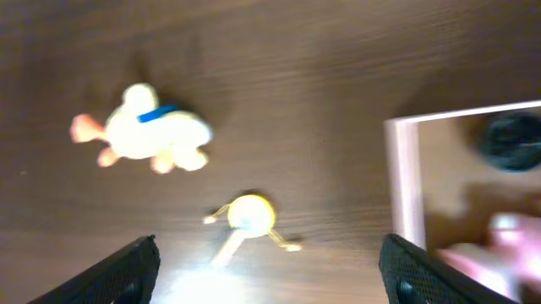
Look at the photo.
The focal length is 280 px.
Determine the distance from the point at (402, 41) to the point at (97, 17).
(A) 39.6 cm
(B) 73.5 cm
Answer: A
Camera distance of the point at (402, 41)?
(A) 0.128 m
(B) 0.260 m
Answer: B
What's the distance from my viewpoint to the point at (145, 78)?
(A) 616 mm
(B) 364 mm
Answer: B
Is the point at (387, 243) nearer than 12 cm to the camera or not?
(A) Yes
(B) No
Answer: A
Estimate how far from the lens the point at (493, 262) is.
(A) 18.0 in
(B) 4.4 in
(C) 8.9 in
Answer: C
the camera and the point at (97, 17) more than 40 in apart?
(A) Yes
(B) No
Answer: B
